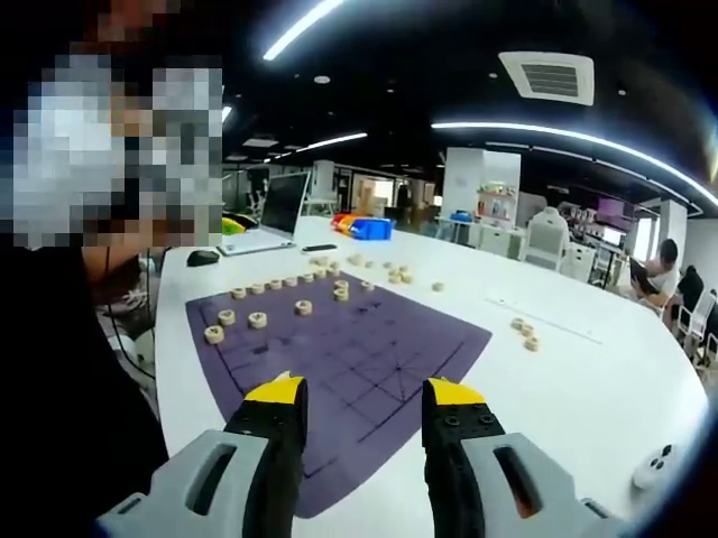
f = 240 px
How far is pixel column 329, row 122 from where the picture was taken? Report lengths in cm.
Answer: Pixel column 329, row 122 has a depth from the camera of 404.1 centimeters.
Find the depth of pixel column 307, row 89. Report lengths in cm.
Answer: Pixel column 307, row 89 lies at roughly 267.8 centimeters from the camera.
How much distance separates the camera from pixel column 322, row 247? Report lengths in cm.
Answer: The depth of pixel column 322, row 247 is 75.1 centimeters.
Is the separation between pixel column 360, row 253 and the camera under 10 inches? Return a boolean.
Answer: false
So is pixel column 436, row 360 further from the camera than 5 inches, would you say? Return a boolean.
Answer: true
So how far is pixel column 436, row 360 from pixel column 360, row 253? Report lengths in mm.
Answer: A straight line from pixel column 436, row 360 to pixel column 360, row 253 would be 523 millimeters long.
